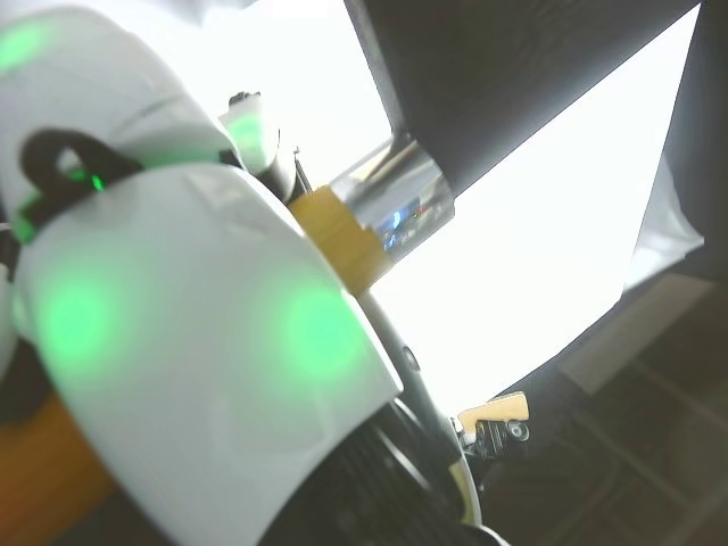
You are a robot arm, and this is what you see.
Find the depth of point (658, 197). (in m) Somewhere near 0.533 m.
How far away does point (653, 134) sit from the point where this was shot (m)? Looks like 0.428 m.
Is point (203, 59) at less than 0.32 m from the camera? Yes
